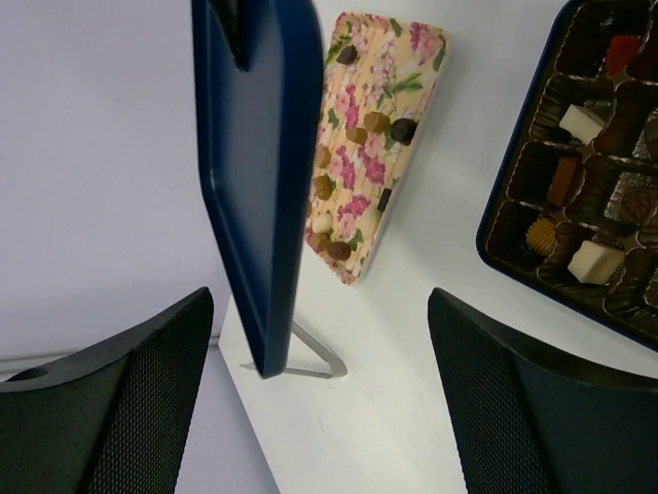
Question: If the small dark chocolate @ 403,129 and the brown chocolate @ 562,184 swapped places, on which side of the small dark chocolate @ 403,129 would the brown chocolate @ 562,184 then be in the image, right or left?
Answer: left

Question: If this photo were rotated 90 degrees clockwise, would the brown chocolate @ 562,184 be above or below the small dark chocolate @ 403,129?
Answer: below

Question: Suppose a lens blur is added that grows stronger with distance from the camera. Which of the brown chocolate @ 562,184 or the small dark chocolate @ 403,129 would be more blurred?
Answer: the small dark chocolate

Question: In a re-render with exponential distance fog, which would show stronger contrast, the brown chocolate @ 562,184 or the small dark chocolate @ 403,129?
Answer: the brown chocolate

